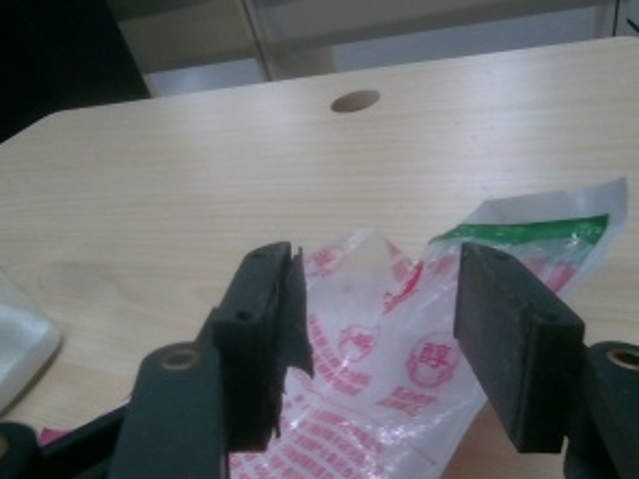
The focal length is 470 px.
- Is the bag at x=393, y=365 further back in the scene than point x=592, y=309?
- Nope.
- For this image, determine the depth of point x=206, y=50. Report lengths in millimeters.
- That's 1908 mm.
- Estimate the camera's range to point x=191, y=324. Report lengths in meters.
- Close to 0.274 m.
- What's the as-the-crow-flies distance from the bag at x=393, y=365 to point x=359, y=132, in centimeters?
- Best guess: 28.6 cm.
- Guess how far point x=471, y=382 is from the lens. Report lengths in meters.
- Point x=471, y=382 sits about 0.134 m away.
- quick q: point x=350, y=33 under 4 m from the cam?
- Yep.
